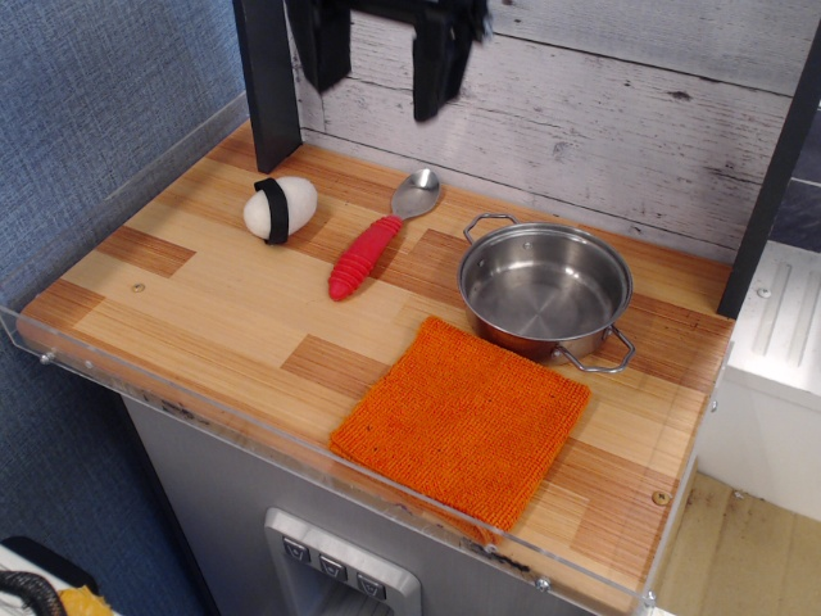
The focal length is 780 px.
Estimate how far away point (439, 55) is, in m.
0.31
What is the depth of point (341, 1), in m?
0.33
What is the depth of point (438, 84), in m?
0.33
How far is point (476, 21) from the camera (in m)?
0.31
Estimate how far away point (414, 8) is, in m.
0.32
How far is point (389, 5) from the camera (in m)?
0.32
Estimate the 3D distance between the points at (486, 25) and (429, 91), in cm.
3.6
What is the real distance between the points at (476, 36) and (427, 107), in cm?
3.7
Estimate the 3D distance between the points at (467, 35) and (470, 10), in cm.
0.9
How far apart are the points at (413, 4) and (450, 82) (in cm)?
4.2
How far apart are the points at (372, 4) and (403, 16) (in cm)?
1.5
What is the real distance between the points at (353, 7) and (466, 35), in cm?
5.3
